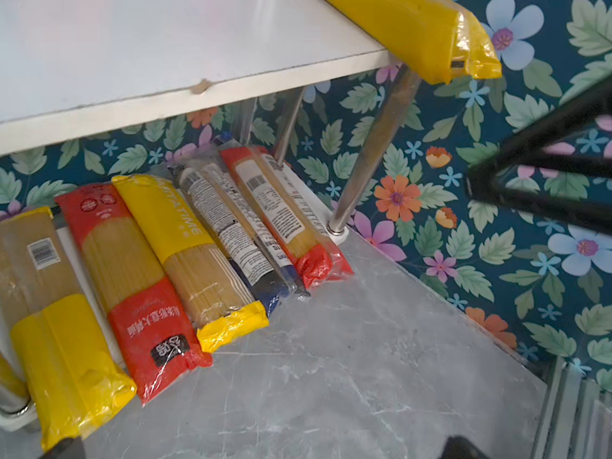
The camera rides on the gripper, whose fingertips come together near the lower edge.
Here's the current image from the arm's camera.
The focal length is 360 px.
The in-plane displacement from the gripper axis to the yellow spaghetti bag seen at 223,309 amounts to 5.3 centimetres left and 16.0 centimetres down.
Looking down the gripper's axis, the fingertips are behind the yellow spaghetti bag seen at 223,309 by 28.3 centimetres.
